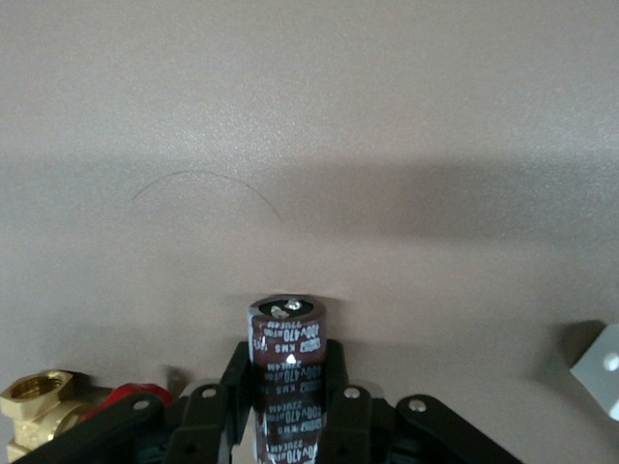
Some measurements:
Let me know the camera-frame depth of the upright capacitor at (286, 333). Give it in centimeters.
13.1 cm
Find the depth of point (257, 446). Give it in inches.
5.5 in
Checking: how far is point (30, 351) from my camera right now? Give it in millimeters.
178 mm
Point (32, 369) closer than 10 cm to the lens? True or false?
false
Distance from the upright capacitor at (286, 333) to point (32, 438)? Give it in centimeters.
12.3 cm
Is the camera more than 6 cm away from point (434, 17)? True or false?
true
